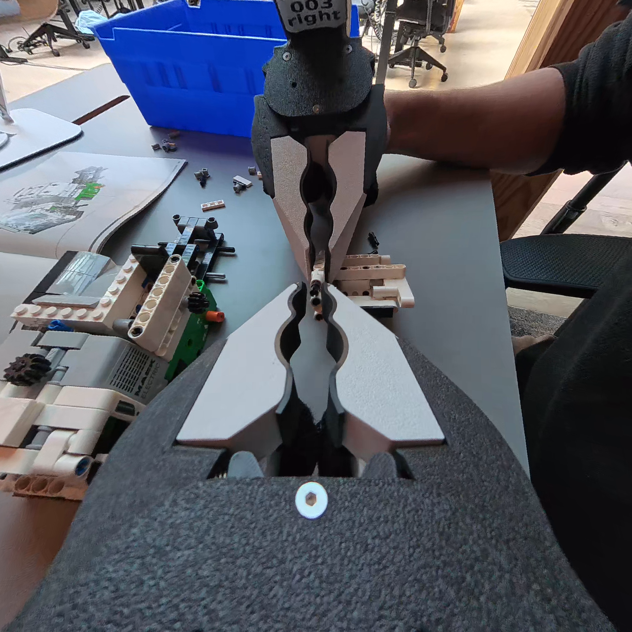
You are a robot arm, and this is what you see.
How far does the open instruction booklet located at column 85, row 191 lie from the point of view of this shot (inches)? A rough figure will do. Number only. 11
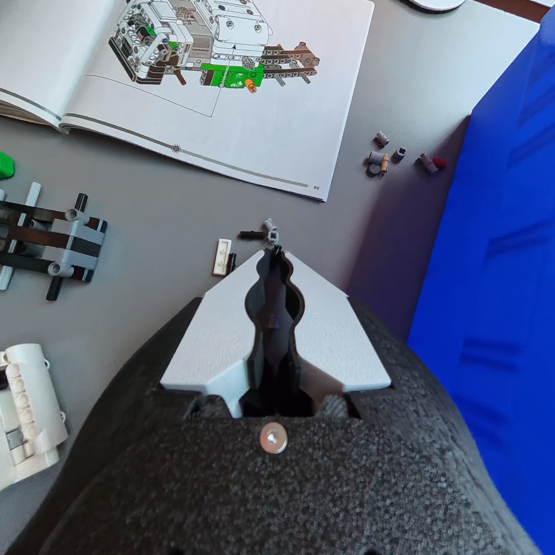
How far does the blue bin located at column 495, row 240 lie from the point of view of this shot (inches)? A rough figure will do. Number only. 4
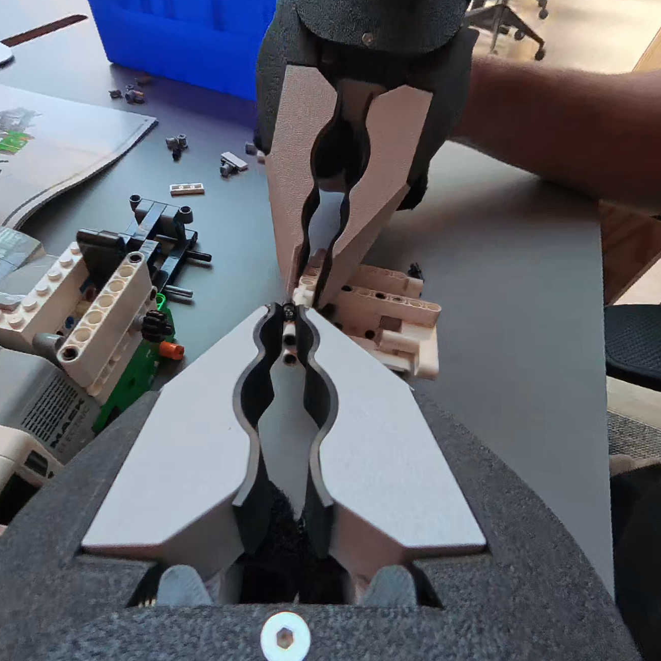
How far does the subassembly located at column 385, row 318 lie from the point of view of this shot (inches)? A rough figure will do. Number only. 8
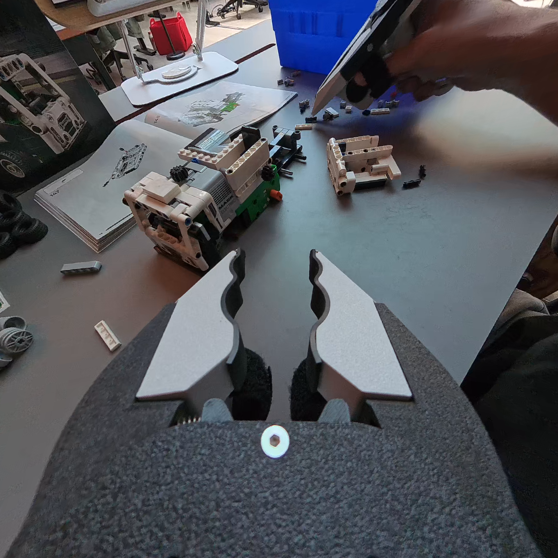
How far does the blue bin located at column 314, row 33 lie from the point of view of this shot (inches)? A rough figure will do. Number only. 15
